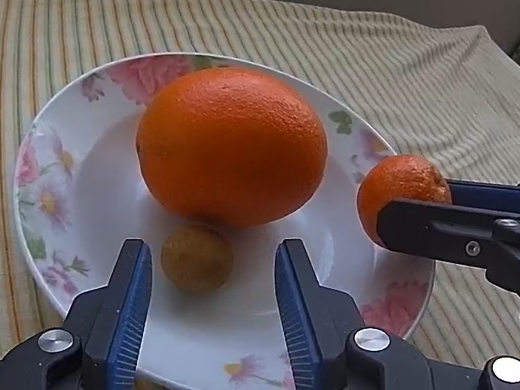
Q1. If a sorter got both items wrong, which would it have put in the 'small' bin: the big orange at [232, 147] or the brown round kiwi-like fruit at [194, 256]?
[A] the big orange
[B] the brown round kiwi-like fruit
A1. A

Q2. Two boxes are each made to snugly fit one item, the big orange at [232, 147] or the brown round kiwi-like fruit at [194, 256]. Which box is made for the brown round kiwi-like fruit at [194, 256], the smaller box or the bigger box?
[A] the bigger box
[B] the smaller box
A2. B

